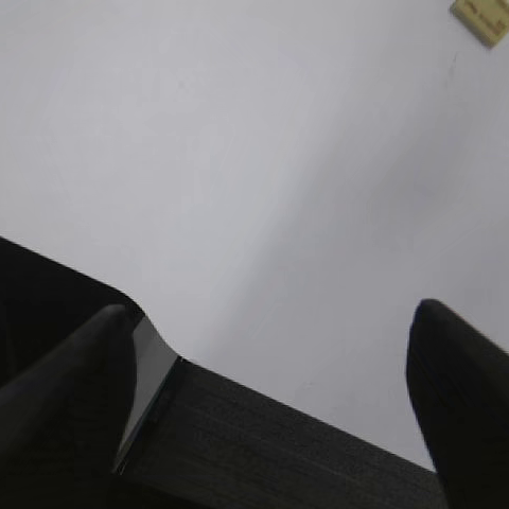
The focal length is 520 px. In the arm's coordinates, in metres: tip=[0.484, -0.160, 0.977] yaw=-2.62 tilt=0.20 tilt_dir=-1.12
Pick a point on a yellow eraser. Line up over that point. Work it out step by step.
Yellow eraser: at (488, 18)
Going straight down, the gripper lands at: (264, 204)
Error right in the image: about 0.121 m
Error up in the image: about 0.101 m
Image right, in the arm's axes = (cos(yaw), sin(yaw)) = (cos(-2.62), sin(-2.62)) = (-0.867, -0.498)
Image up, in the arm's axes = (-sin(yaw), cos(yaw)) = (0.498, -0.867)
Move = error right * image right + error up * image up = 0.121 * (-0.867, -0.498) + 0.101 * (0.498, -0.867) = (-0.055, -0.148) m
Goal = tip + move = (0.484, -0.160) + (-0.055, -0.148) = (0.429, -0.308) m
Distance to move = sqrt((-0.055)^2 + (-0.148)^2) = 0.158 m
Lined up before moving (within 0.02 m)? 0.158 >= 0.02, so no
